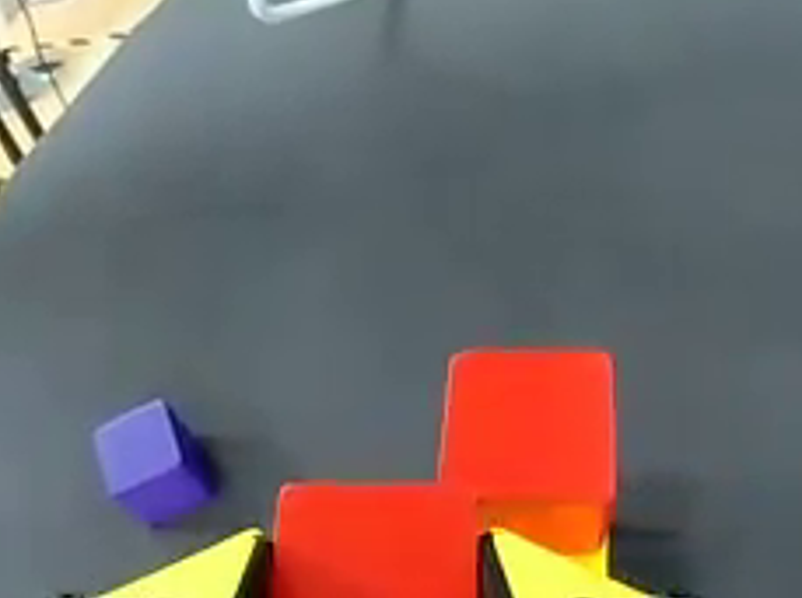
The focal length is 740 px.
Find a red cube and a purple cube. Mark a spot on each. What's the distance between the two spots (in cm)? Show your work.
Red cube: pixel (530, 428), depth ≈ 12.5 cm
Purple cube: pixel (155, 470), depth ≈ 23.6 cm
Offset across the image ≈ 11.3 cm
Depth offset = 23.6 - 12.5 = 11.1 cm
Distance = √(offset across the image² + depth offset²) = √(11.3² + 11.1²) = 15.8 cm
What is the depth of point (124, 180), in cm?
39.6
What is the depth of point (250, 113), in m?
0.412
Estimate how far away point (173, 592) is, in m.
0.082
